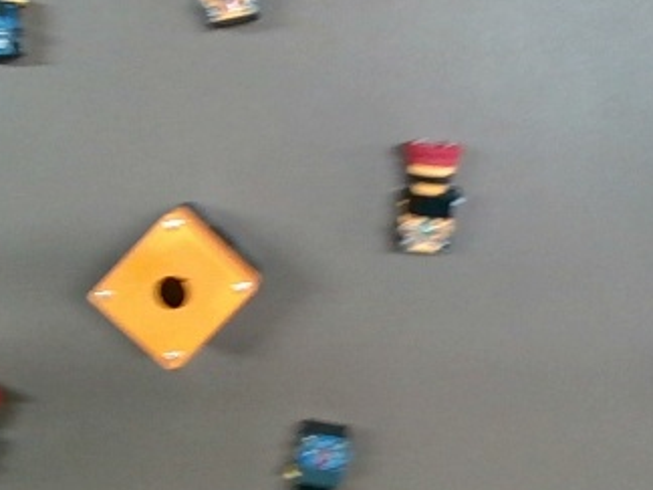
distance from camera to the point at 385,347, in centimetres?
57.2

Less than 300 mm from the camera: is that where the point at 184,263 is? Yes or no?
No

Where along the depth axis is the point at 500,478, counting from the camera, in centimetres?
58.9

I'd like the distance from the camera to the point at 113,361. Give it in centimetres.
57.4

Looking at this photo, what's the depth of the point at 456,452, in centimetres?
58.6

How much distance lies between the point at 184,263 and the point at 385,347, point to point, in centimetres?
16.5

